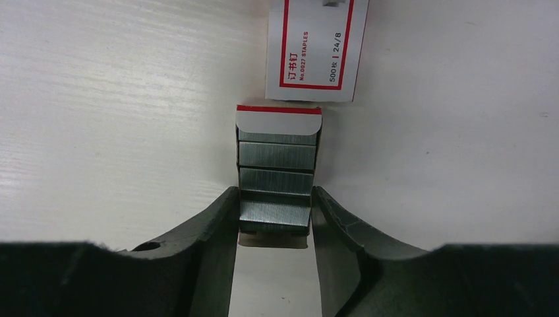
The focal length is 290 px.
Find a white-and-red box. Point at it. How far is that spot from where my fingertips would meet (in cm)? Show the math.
Where the fingertips would meet: pixel (275, 191), depth: about 15.0 cm
White-and-red box: pixel (315, 31), depth: about 11.2 cm
Ahead = object depth - fingertip depth = 11.2 - 15.0 = -3.8 cm
Right of the fingertips: about 1.6 cm
Down from the fingertips: about -6.7 cm
Distance = sqrt(ahead^2 + right^2 + down^2) = sqrt((-3.8)^2 + 1.6^2 + (-6.7)^2) = 7.9 cm
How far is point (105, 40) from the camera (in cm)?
11.9
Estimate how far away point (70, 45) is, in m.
0.119
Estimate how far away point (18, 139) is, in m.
0.134
